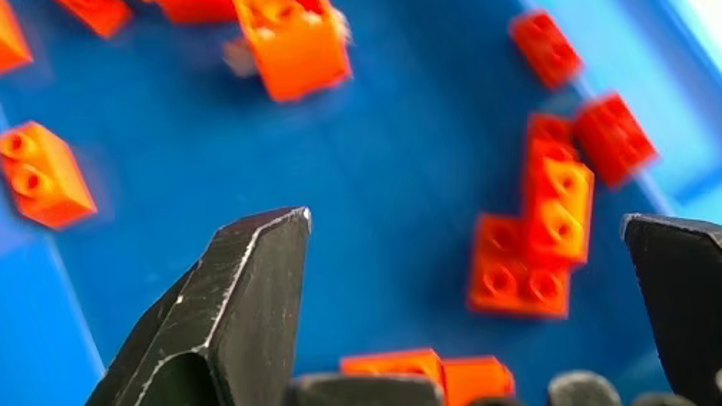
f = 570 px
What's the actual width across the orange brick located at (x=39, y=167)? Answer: About 2.3 centimetres across.
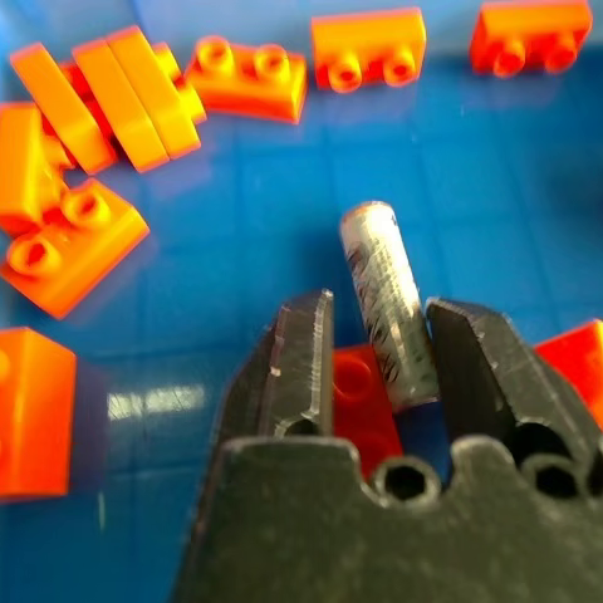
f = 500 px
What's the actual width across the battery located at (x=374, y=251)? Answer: About 1.3 centimetres across.
